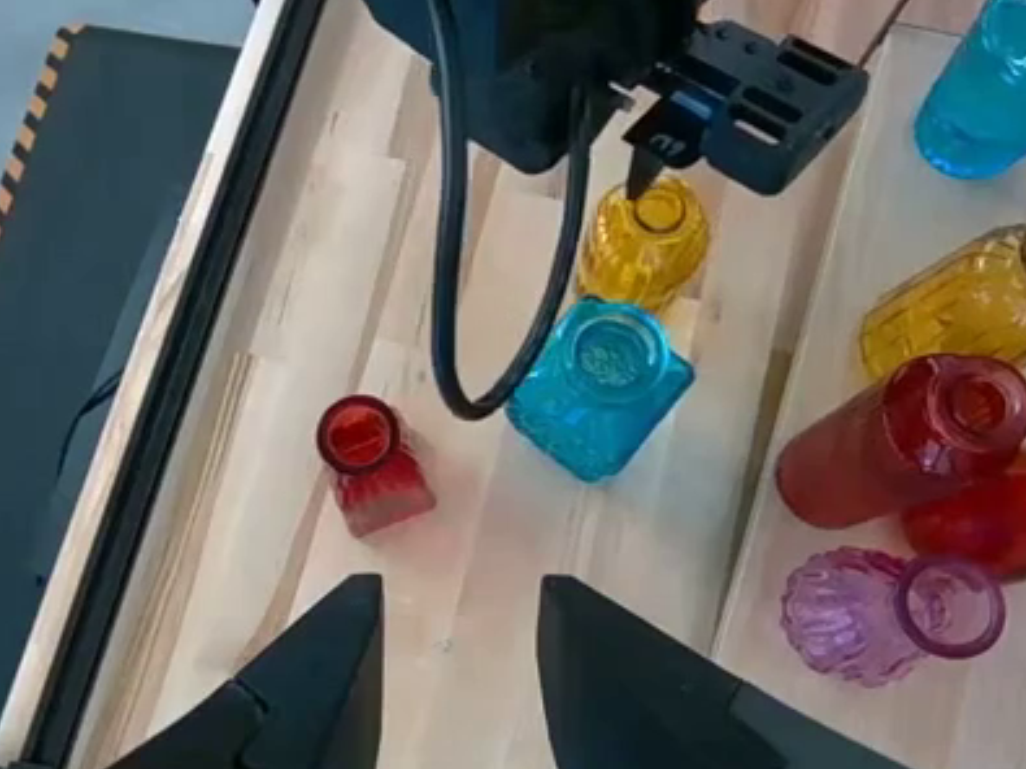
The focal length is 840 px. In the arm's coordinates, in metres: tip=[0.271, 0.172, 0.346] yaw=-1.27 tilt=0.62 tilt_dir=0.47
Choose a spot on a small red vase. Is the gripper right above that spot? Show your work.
Small red vase: at (370, 458)
Where the gripper would land: (500, 672)
Offset right in the image: about -0.052 m
Offset up in the image: about 0.089 m
Image right, in the arm's axes = (cos(yaw), sin(yaw)) = (cos(-1.27), sin(-1.27)) = (0.296, -0.955)
Image up, in the arm's axes = (-sin(yaw), cos(yaw)) = (0.955, 0.296)
Move = offset right * image right + offset up * image up = -0.052 * (0.296, -0.955) + 0.089 * (0.955, 0.296) = (0.070, 0.076) m
Target = tip + move = (0.271, 0.172) + (0.070, 0.076) = (0.341, 0.248) m
Distance to move = sqrt(0.070^2 + 0.076^2) = 0.103 m
Lined up (within 0.02 m)? 0.103 >= 0.02, so no
